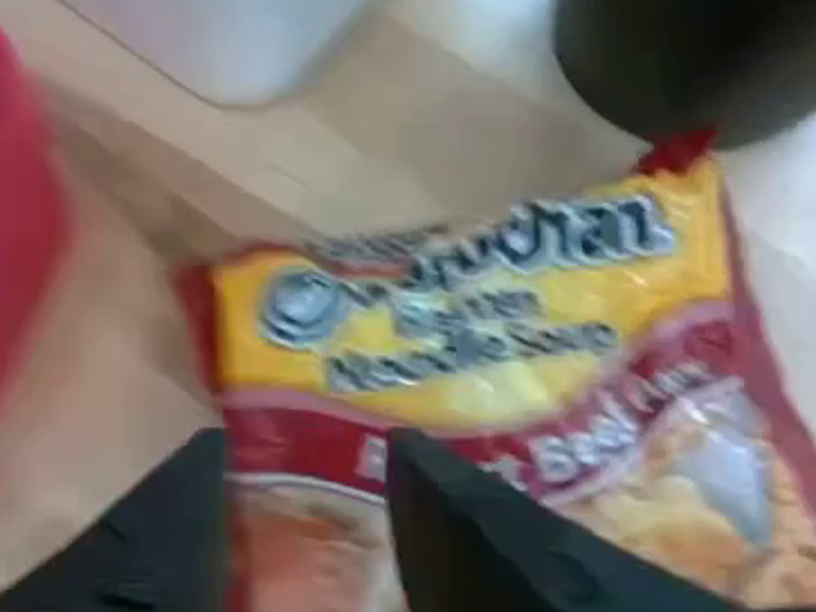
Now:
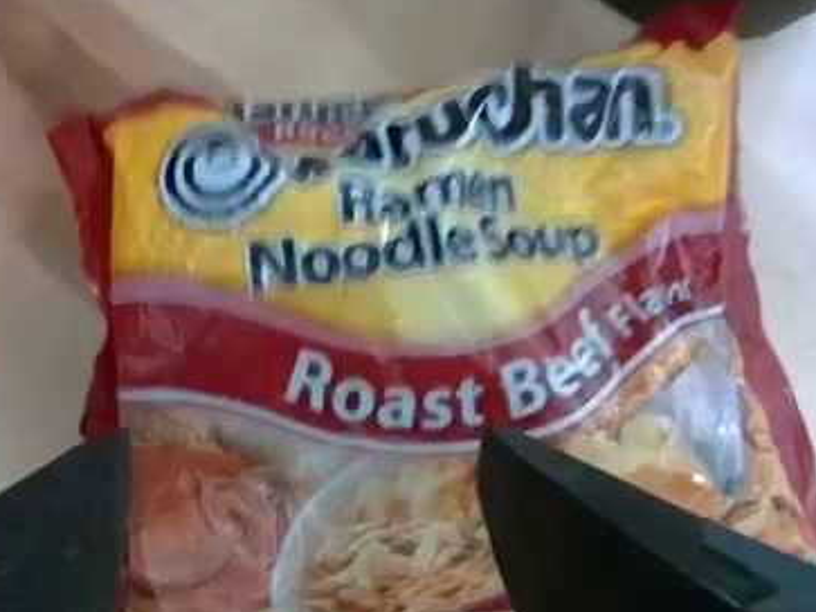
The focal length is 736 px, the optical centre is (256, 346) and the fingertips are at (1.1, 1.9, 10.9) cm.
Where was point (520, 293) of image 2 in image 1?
[548, 382]
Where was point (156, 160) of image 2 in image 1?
[252, 298]
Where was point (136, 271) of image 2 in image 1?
[241, 383]
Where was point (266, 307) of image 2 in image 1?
[344, 405]
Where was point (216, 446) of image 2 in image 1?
[312, 516]
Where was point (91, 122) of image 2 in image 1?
[202, 270]
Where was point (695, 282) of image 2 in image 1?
[710, 362]
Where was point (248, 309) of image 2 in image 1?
[330, 408]
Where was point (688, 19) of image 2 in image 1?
[671, 150]
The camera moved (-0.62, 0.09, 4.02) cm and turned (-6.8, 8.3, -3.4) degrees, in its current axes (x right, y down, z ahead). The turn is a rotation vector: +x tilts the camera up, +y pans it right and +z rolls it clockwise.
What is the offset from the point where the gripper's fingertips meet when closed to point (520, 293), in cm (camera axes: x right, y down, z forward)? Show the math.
Same point in image 1: (548, 382)
Lens distortion: small
With the camera's turn undone = (548, 382) rotated by (6.8, -8.3, 3.4) degrees = (431, 308)
Disparity in x = 431 − 520 = -89 px
Pixels from centre = 431 − 256 = 175 px
Depth = (focal length × move right − pixels from centre × move ahead) ÷ disparity = (736 × (-0.62) − 175 × 4.02) ÷ (-89) = (-456.32 − 703.5) ÷ (-89) = -1159.82 ÷ (-89) = 13.0 cm
Right of the camera = (x − centre x) × depth ÷ focal length = (520 − 256) × 13.0 ÷ 736 = 4.7 cm
Down from the camera = (y − centre y) × depth ÷ focal length = (293 − 346) × 13.0 ÷ 736 = -0.9 cm
Offset = (right, down, depth) − fingertips = (4.7, -0.9, 13.0) − (1.1, 1.9, 10.9) = (3.6, -2.8, 2.1) cm
Would closing now pinch that exact spot? no
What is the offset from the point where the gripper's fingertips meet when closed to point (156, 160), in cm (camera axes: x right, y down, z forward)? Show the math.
Same point in image 1: (252, 298)
Lens distortion: small
With the camera's turn undone = (252, 298) rotated by (6.8, -8.3, 3.4) degrees = (149, 205)
Disparity in y = 205 − 160 = 45 px
Pixels from centre = 205 − 346 = -141 px
Depth = (focal length × move down − pixels from centre × move ahead) ÷ disparity = (736 × 0.09 − (-141) × 4.02) ÷ 45 = (66.24 − (-566.82)) ÷ 45 = 633.06 ÷ 45 = 14.1 cm
Right of the camera = (x − centre x) × depth ÷ focal length = (156 − 256) × 14.1 ÷ 736 = -1.9 cm
Down from the camera = (y − centre y) × depth ÷ focal length = (160 − 346) × 14.1 ÷ 736 = -3.6 cm
Offset = (right, down, depth) − fingertips = (-1.9, -3.6, 14.1) − (1.1, 1.9, 10.9) = (-3.0, -5.5, 3.2) cm
Would closing now pinch that exact spot? no
